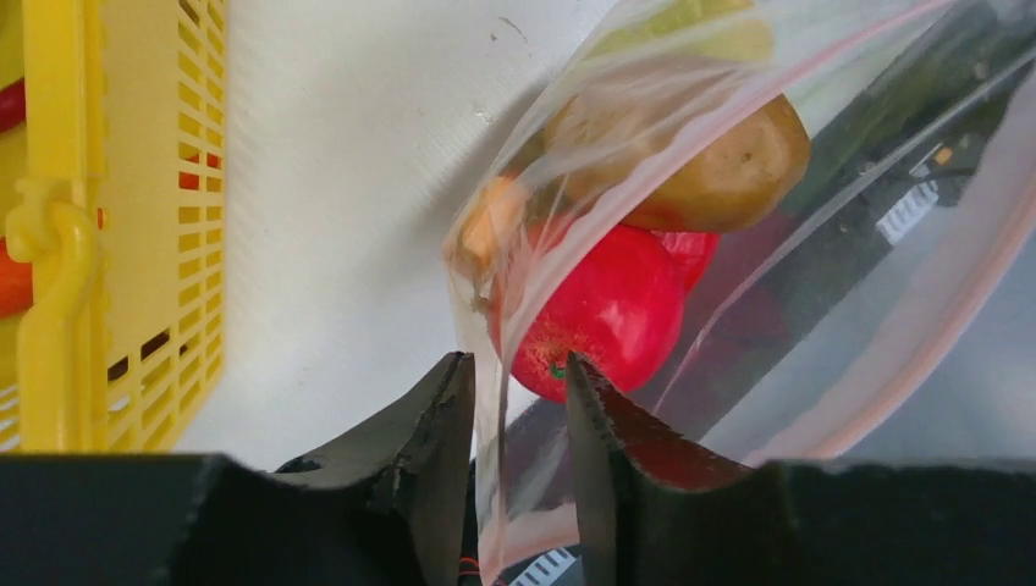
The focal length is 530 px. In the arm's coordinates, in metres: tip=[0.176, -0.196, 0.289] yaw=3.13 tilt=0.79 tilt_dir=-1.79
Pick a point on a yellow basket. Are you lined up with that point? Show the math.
Yellow basket: at (113, 208)
Where the gripper would land if lowered vertically: (452, 289)
Error right in the picture ≈ -0.141 m
Error up in the picture ≈ 0.048 m
Picture right, in the arm's axes = (cos(yaw), sin(yaw)) = (cos(3.13), sin(3.13)) = (-1.000, 0.012)
Picture up, in the arm's axes = (-sin(yaw), cos(yaw)) = (-0.012, -1.000)
Move = error right × picture right + error up × picture up = -0.141 × (-1.000, 0.012) + 0.048 × (-0.012, -1.000) = (0.140, -0.050) m
Goal = tip + move = (0.176, -0.196) + (0.140, -0.050) = (0.316, -0.246) m
Length of the move = √(0.140² + (-0.050)²) = 0.149 m
Lined up (within 0.02 m)? 0.149 ≥ 0.02, so no
